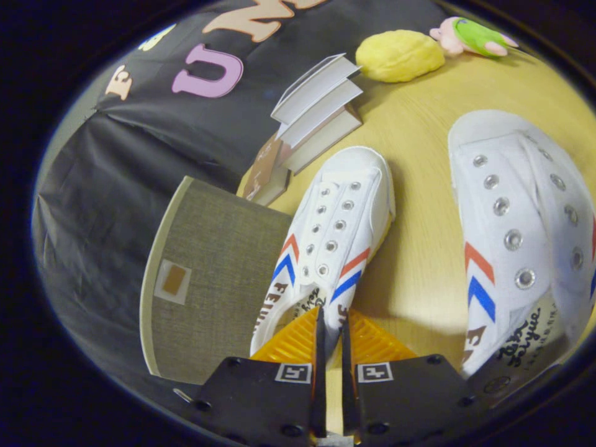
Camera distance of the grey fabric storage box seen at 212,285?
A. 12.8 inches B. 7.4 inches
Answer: B.
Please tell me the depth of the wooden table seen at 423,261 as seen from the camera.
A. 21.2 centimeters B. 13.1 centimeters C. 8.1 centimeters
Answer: B.
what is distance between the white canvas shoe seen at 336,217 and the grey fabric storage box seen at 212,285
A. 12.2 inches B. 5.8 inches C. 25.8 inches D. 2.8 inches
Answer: B.
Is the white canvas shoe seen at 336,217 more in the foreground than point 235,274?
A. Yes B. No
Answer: A.
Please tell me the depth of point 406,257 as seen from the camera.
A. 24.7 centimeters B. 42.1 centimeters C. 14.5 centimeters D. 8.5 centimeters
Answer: C.
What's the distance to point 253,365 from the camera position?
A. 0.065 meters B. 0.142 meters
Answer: A.
